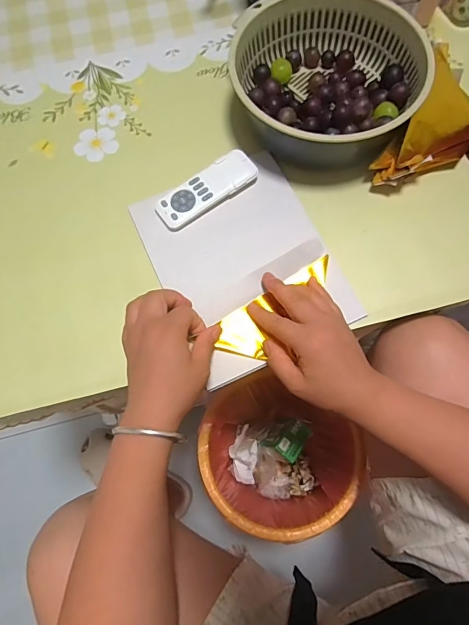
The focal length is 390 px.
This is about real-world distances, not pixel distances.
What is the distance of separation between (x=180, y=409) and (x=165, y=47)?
523 millimetres

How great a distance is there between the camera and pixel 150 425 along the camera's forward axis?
339 millimetres

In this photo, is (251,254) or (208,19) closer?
(251,254)

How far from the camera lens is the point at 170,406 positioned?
34.4cm

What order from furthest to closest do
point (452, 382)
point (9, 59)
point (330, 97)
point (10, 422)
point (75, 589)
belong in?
point (9, 59)
point (330, 97)
point (10, 422)
point (452, 382)
point (75, 589)

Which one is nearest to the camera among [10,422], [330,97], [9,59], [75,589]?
[75,589]

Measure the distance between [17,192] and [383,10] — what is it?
49.4 centimetres

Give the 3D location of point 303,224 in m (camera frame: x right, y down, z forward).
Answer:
(0.080, -0.101, 0.452)

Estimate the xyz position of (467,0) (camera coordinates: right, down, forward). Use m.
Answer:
(0.316, -0.422, 0.529)

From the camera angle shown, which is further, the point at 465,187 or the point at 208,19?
the point at 208,19

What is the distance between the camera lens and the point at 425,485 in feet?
1.318

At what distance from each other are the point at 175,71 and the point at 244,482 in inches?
25.51

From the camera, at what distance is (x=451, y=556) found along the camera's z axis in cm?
38.6

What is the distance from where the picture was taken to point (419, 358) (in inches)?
16.17

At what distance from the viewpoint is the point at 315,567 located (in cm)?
78.3

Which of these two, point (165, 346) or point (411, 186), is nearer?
point (165, 346)

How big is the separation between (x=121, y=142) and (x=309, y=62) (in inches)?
10.82

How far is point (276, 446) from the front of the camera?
635mm

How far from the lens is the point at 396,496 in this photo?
1.422 ft

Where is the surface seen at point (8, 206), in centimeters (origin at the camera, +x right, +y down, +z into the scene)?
(-27.1, -12.6, 48.2)

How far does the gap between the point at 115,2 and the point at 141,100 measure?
0.199 metres

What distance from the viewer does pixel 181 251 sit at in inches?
18.02

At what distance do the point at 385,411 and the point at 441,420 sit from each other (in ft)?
0.166
